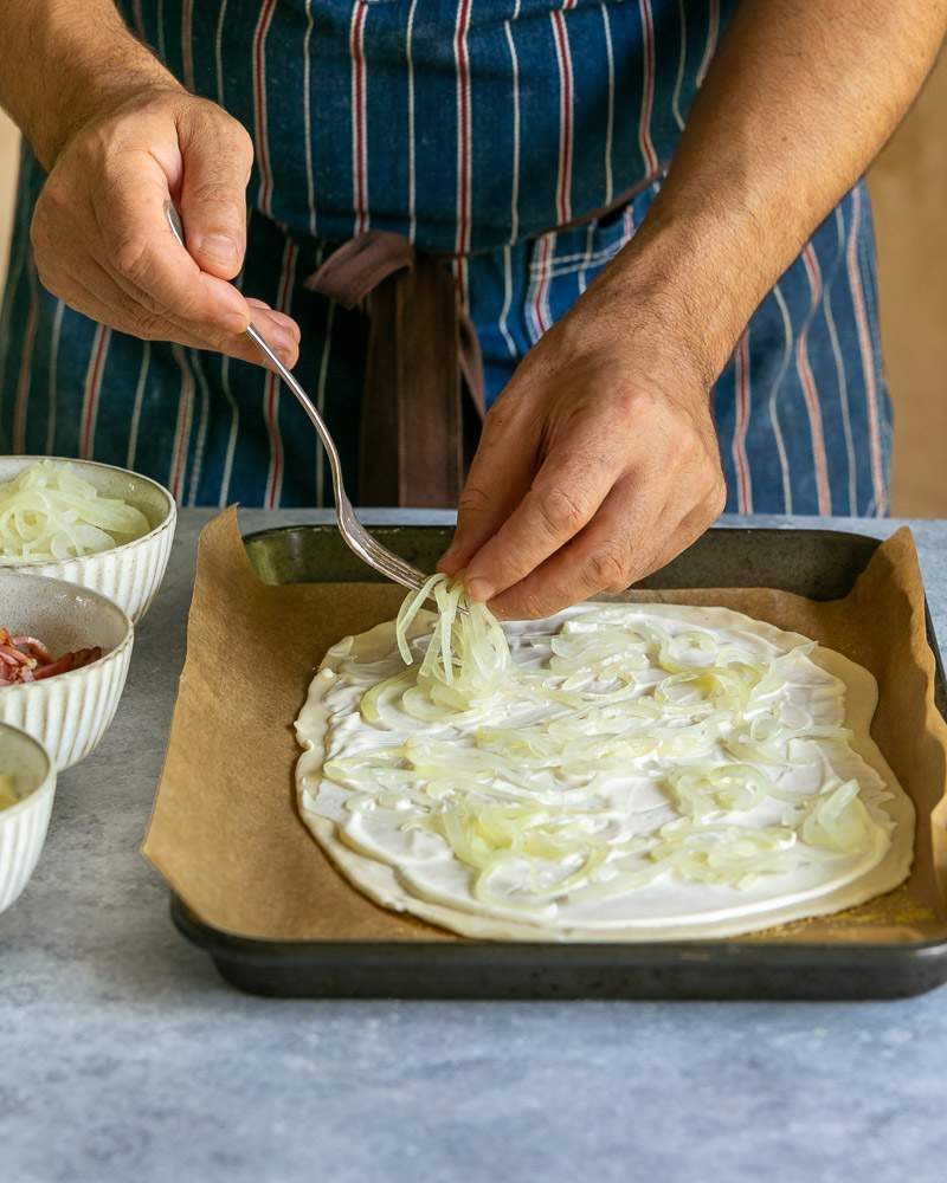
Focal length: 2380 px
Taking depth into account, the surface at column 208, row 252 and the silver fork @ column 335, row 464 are 0.10 m apart.
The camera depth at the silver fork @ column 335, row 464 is 0.89 m.
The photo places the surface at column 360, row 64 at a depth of 1.01 m.
